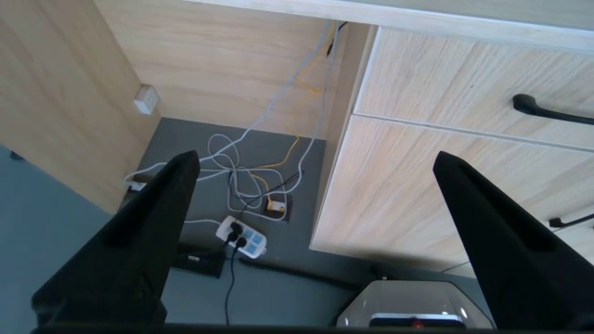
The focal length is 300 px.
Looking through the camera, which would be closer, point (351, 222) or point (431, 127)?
point (431, 127)

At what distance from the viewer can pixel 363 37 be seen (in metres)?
0.32

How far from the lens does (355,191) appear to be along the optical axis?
570 millimetres

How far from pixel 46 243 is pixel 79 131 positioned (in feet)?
1.40

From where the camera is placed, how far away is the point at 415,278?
1008 millimetres

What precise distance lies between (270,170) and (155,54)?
0.53m

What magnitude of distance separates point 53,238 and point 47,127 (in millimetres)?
446

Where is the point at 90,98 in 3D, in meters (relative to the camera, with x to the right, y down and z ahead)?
(-0.585, -0.201, 0.868)

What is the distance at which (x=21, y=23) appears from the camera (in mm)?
660

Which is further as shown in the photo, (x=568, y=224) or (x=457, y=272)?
(x=457, y=272)

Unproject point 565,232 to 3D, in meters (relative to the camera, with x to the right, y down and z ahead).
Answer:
(0.506, 0.118, 0.593)

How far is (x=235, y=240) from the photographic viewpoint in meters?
1.00

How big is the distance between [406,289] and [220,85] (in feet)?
2.70

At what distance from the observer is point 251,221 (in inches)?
41.83

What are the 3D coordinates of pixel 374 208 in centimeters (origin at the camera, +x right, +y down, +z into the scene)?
(15.2, 7.6, 62.3)

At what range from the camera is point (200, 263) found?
0.97 meters

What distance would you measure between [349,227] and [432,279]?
45.5cm

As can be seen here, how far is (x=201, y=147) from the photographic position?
1183mm

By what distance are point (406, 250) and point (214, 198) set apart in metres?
0.65

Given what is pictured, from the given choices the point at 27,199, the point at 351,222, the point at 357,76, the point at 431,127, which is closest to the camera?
the point at 357,76

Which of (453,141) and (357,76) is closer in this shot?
(357,76)

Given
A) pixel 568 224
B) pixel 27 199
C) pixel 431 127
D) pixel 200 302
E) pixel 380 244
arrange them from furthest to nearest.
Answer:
pixel 27 199 > pixel 200 302 > pixel 380 244 > pixel 568 224 > pixel 431 127

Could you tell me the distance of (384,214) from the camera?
0.65 m
